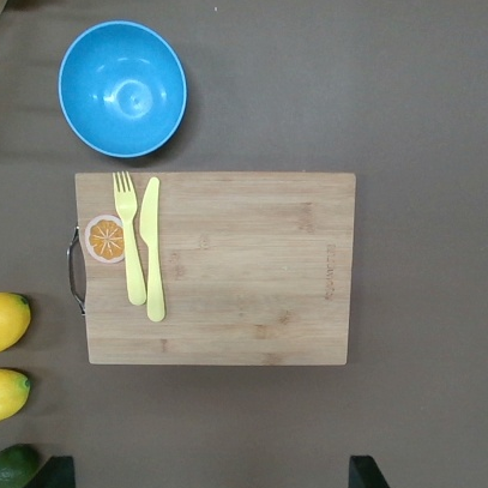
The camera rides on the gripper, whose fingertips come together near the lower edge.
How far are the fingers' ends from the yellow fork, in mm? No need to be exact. Measured from the fingertips, the yellow fork is 420 millimeters away.
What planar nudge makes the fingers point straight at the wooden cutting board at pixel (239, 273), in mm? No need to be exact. The horizontal and vertical correction to target the wooden cutting board is 6 millimeters to the right and 47 millimeters up.
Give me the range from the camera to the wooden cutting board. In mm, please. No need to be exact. The wooden cutting board has a depth from the camera of 563 millimeters.
